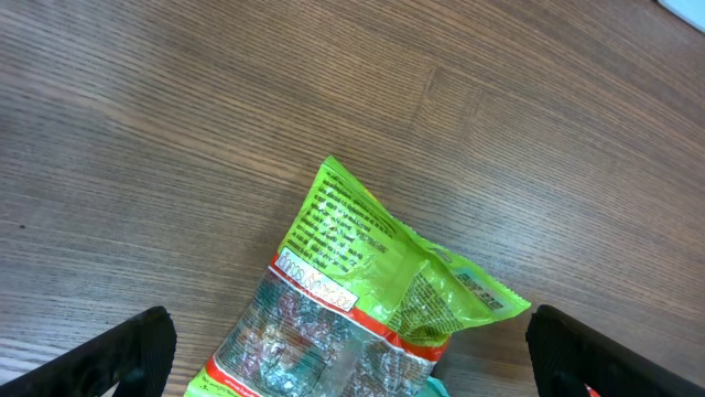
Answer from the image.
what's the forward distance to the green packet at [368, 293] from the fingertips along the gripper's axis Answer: Approximately 7.8 cm
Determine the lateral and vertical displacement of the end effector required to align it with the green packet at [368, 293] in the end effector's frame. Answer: Right: 0.9 cm; down: 5.7 cm
